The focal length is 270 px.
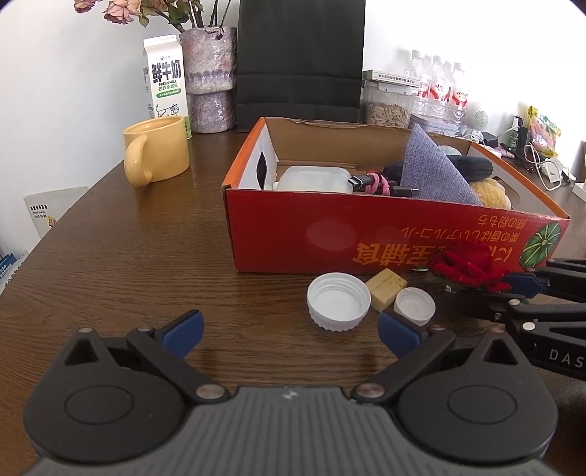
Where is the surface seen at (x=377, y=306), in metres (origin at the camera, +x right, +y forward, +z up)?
(0.059, 0.176, -0.042)

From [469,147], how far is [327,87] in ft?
0.980

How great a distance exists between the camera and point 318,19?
1.311 feet

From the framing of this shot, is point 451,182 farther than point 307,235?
Yes

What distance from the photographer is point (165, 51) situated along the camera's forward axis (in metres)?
0.380

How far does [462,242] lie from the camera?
17.9 centimetres

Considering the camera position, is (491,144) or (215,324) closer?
(215,324)

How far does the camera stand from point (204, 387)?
6.0cm

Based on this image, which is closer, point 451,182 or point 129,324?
point 129,324

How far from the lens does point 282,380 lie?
5.48 inches

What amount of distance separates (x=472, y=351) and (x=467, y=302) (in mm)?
91

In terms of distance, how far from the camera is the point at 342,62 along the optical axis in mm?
449

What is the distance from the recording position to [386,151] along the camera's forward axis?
36.0cm

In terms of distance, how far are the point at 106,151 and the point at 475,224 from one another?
872mm

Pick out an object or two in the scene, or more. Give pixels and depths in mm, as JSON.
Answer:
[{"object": "large white cap", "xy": [338, 305], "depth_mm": 167}, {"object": "translucent plastic case", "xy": [311, 179], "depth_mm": 222}, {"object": "wooden table", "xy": [146, 256], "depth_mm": 219}]

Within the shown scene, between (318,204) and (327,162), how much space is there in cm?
23.4

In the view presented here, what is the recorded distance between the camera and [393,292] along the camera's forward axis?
0.177m

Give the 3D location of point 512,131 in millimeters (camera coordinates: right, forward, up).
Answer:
(673, 575, 345)
